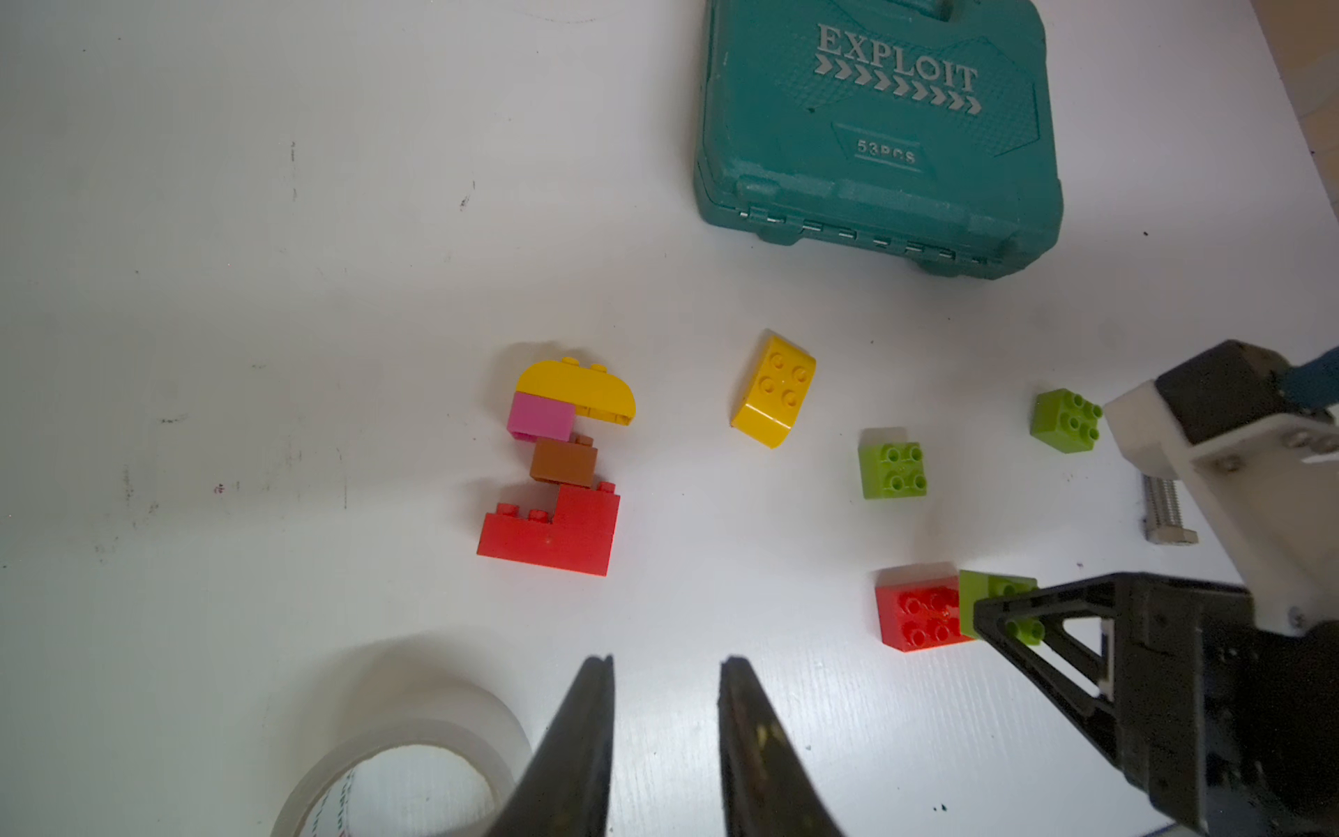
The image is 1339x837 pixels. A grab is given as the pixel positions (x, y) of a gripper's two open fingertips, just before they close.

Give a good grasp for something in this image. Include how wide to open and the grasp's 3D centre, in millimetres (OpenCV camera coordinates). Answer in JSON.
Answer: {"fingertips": [[875, 412], [895, 534]], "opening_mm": 73, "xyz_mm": [138, 32, 297]}

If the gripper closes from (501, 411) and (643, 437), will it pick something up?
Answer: Yes

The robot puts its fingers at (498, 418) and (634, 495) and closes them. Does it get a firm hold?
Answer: Yes

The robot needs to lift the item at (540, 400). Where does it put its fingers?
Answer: [[490, 448], [633, 477]]

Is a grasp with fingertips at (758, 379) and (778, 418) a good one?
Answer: No

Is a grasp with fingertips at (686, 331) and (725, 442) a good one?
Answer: No

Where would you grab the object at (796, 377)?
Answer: [[734, 370], [808, 414]]

